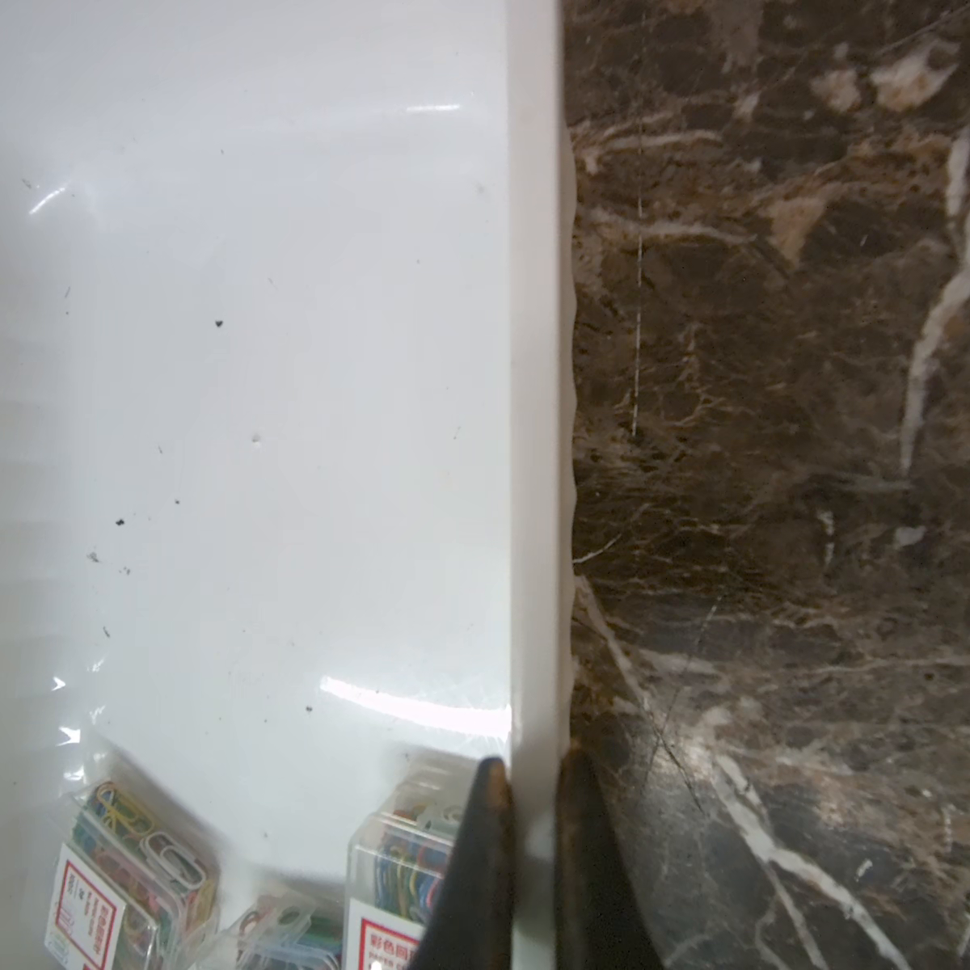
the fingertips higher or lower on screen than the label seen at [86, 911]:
higher
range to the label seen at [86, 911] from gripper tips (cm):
19.7
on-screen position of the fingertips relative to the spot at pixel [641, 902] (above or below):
above
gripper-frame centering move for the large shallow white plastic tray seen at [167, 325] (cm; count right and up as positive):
-11.6, 5.3
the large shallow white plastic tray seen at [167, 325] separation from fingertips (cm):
16.8
